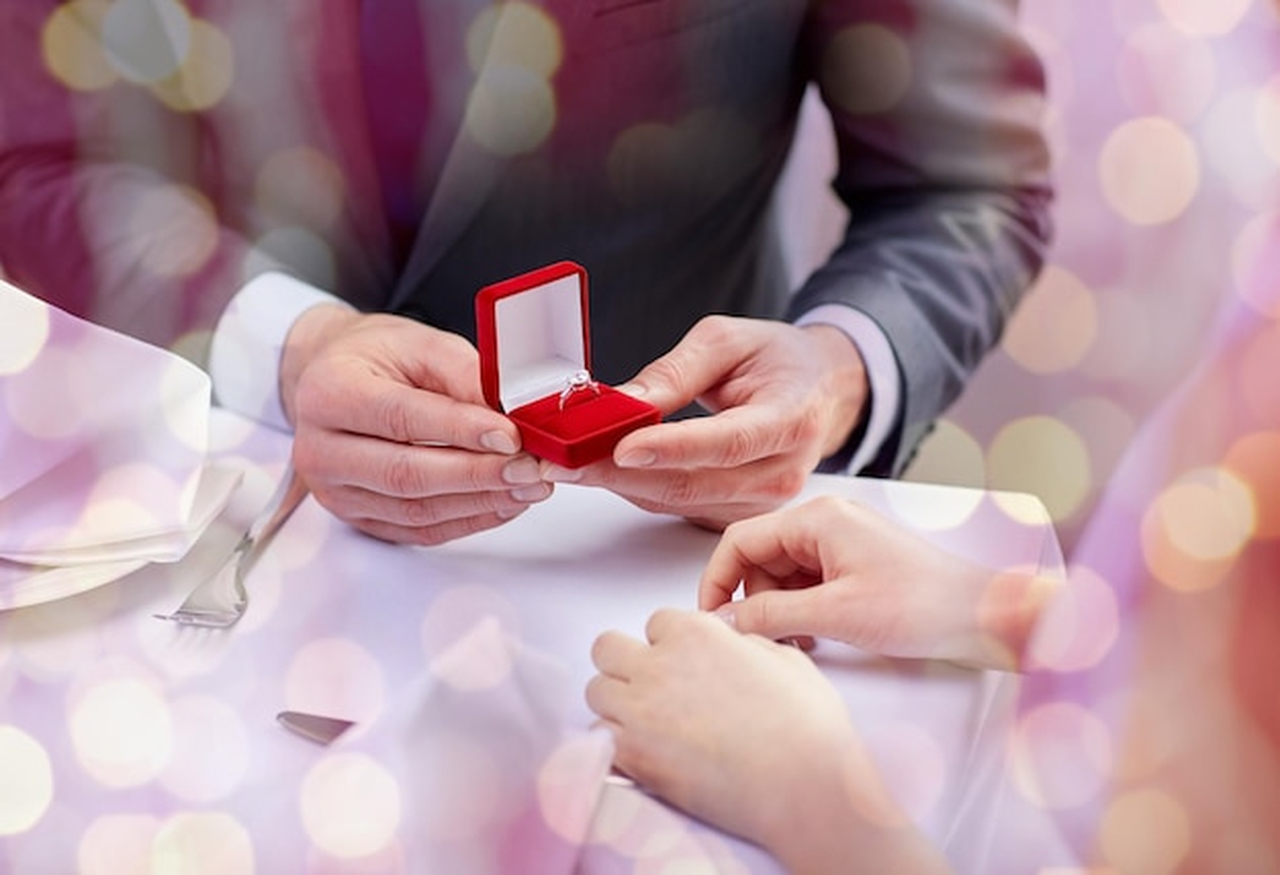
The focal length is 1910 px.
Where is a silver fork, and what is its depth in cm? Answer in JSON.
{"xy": [238, 563], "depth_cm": 86.8}
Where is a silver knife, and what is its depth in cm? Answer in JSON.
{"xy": [313, 726], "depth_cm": 76.3}
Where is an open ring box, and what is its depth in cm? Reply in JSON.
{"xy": [551, 366], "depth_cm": 85.2}
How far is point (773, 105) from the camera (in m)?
1.236
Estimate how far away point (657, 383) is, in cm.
88.3
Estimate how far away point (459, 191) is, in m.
1.131
